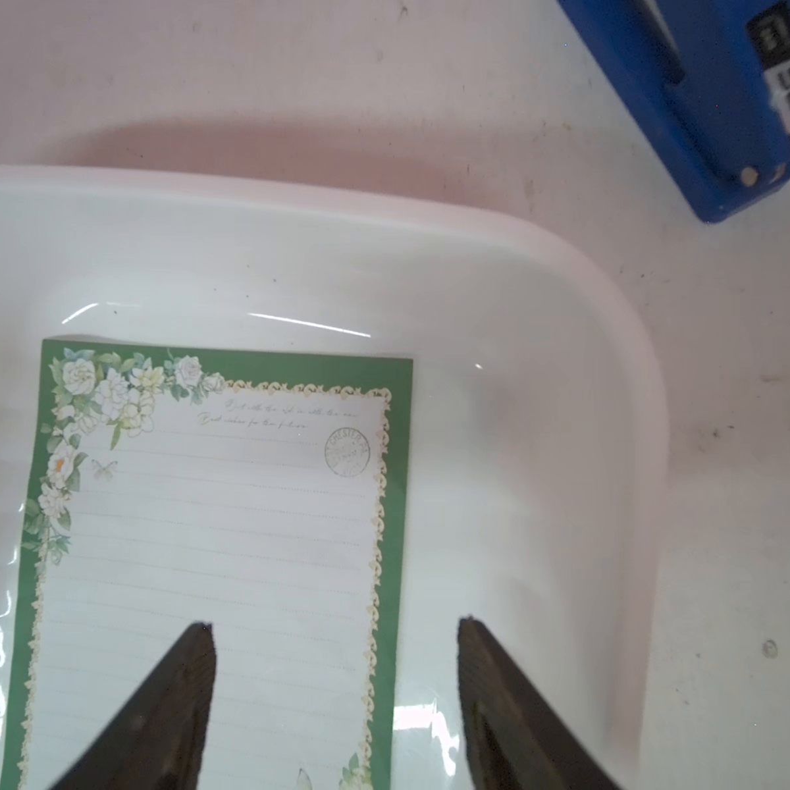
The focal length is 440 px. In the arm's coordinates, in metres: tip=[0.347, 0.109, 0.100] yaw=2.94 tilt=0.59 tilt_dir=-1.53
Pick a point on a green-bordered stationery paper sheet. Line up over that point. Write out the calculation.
Green-bordered stationery paper sheet: pixel (213, 505)
Where the gripper would land: (375, 550)
Error right in the picture ~ -0.072 m
Error up in the picture ~ 0.015 m
Picture right, in the arm's axes = (cos(yaw), sin(yaw)) = (cos(2.94), sin(2.94)) = (-0.980, 0.200)
Picture up, in the arm's axes = (-sin(yaw), cos(yaw)) = (-0.200, -0.980)
Move = error right * picture right + error up * picture up = -0.072 * (-0.980, 0.200) + 0.015 * (-0.200, -0.980) = (0.068, -0.029) m
Goal = tip + move = (0.347, 0.109) + (0.068, -0.029) = (0.415, 0.080) m
Distance to move = sqrt(0.068**2 + (-0.029)**2) = 0.074 m
Lined up before moving (within 0.02 m)? 0.074 >= 0.02, so no
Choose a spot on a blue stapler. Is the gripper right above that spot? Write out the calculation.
Blue stapler: pixel (718, 70)
Where the gripper would land: (375, 550)
Error right in the picture ~ 0.118 m
Error up in the picture ~ 0.160 m
Picture right, in the arm's axes = (cos(yaw), sin(yaw)) = (cos(2.94), sin(2.94)) = (-0.980, 0.200)
Picture up, in the arm's axes = (-sin(yaw), cos(yaw)) = (-0.200, -0.980)
Move = error right * picture right + error up * picture up = 0.118 * (-0.980, 0.200) + 0.160 * (-0.200, -0.980) = (-0.148, -0.133) m
Goal = tip + move = (0.347, 0.109) + (-0.148, -0.133) = (0.199, -0.024) m
Distance to move = sqrt((-0.148)**2 + (-0.133)**2) = 0.199 m
Lined up (within 0.02 m)? 0.199 >= 0.02, so no
